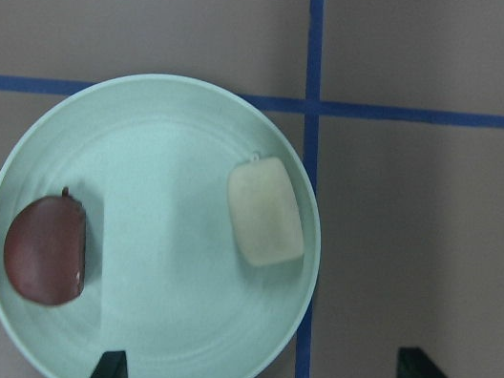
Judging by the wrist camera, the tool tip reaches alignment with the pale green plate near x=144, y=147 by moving up.
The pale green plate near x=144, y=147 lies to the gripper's left.
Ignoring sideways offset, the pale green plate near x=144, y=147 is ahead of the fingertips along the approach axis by 12 cm.
